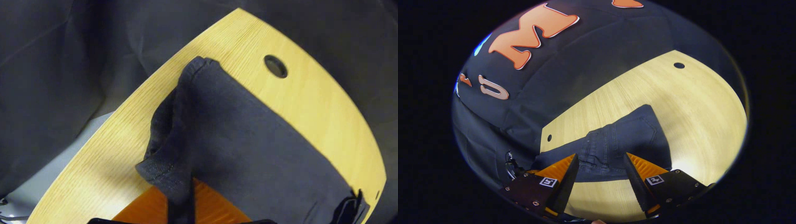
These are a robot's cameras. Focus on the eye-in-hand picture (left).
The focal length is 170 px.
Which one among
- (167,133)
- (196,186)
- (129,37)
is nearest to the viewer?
(196,186)

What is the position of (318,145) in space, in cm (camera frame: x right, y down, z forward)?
(22.4, 6.9, 25.1)

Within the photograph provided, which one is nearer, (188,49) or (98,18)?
(188,49)

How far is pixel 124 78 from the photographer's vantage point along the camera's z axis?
31.01 inches

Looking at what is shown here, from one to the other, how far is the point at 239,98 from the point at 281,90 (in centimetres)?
6.9

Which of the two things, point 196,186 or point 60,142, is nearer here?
point 196,186

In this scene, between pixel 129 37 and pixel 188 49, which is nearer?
pixel 188 49

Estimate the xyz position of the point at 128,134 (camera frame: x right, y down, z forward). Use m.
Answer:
(-0.083, 0.030, 0.183)

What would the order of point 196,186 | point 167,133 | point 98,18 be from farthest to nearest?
point 98,18 → point 167,133 → point 196,186

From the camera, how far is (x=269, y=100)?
0.813 ft

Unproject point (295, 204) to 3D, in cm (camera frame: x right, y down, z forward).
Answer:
(16.1, 16.6, 19.9)

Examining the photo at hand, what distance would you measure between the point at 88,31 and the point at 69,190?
0.520 meters

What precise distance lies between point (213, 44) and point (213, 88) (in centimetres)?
8.8

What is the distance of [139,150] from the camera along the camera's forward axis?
181 mm

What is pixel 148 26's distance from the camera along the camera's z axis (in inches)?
20.57

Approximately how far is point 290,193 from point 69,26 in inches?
26.29

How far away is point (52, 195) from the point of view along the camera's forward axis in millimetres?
125

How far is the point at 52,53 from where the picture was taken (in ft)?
1.075

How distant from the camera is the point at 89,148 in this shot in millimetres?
163

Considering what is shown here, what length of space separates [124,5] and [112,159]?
0.551m

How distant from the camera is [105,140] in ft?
0.563

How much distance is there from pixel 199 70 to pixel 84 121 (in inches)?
34.30

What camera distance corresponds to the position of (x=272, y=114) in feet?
0.789
